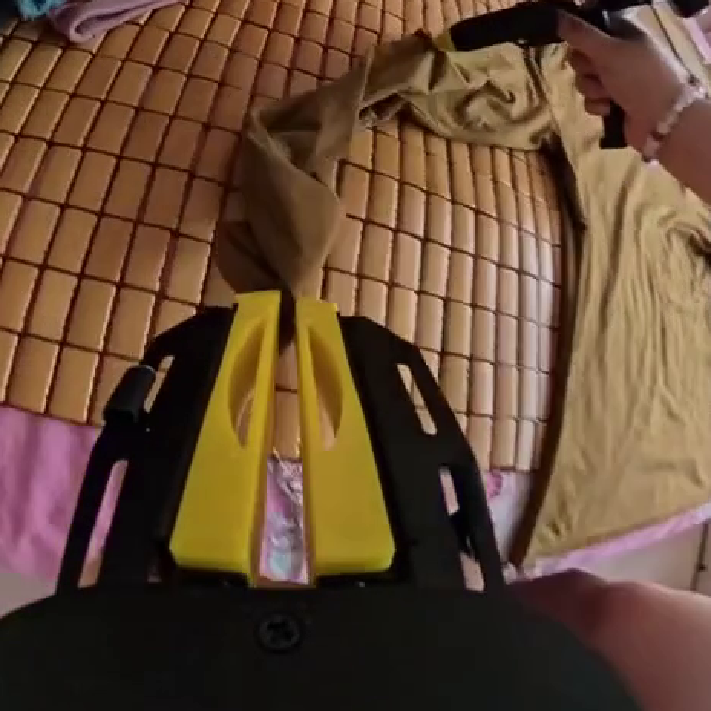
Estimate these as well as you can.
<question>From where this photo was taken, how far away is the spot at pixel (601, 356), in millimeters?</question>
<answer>413 mm</answer>
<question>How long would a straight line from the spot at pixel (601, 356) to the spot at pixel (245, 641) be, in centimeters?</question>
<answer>45.4 cm</answer>
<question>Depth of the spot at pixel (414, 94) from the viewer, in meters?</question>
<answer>0.328 m</answer>
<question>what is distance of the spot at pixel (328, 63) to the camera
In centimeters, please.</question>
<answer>30.5 cm</answer>
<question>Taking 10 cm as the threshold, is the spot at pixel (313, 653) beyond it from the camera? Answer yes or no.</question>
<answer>No</answer>
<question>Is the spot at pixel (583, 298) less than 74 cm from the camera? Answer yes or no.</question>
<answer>Yes</answer>
